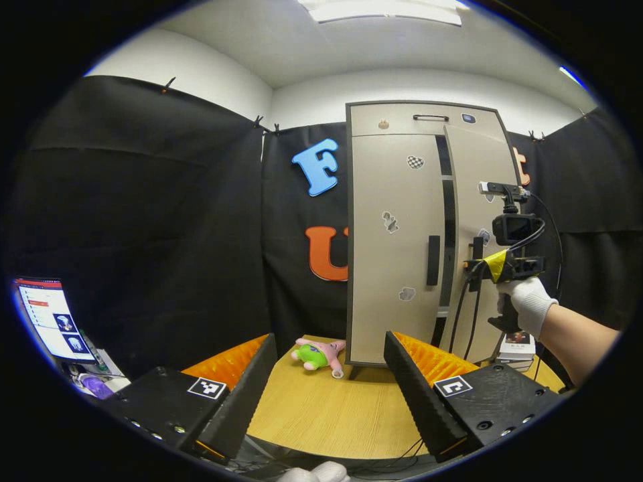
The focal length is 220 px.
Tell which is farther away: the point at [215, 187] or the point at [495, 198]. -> the point at [215, 187]
